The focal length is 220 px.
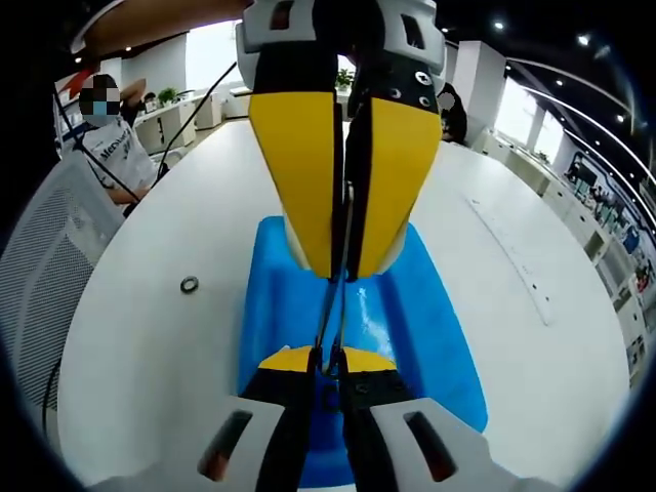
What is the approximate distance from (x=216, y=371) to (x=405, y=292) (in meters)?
0.157

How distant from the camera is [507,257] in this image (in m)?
0.242

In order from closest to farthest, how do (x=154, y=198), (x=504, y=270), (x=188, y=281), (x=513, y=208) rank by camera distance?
1. (x=188, y=281)
2. (x=504, y=270)
3. (x=154, y=198)
4. (x=513, y=208)

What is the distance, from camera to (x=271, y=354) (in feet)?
0.434

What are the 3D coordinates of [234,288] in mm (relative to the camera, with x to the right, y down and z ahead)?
(-83, 33, 170)

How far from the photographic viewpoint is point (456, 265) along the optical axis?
8.60 inches

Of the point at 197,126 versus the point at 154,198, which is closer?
the point at 154,198

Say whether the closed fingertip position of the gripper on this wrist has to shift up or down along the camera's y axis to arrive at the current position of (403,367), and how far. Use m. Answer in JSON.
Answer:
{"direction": "down", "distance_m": 0.024}

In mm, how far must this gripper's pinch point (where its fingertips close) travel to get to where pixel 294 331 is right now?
39

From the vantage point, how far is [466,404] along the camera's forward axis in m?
0.079

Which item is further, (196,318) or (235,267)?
(235,267)

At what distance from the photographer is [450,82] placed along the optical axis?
273.8 centimetres

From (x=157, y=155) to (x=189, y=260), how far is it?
109.7 centimetres

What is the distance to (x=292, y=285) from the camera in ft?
0.580

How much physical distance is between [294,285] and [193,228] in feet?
0.487

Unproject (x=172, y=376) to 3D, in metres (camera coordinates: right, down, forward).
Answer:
(-0.116, 0.093, 0.106)

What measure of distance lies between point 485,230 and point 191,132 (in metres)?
3.762

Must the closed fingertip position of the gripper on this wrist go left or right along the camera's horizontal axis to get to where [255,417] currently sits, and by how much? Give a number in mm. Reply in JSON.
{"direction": "left", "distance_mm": 27}

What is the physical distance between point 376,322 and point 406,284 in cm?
3.9

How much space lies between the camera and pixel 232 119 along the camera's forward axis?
340.8 cm

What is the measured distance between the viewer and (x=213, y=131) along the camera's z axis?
292.1 centimetres

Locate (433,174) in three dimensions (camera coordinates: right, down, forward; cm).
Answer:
(21.2, -15.7, 39.8)

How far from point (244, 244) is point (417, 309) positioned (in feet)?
0.560

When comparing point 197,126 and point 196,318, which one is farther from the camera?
point 197,126

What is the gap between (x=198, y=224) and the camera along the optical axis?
0.221 metres

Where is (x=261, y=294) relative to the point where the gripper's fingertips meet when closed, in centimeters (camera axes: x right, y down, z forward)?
(-5.4, -2.9, 2.4)

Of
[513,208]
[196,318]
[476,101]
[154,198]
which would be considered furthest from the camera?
[476,101]
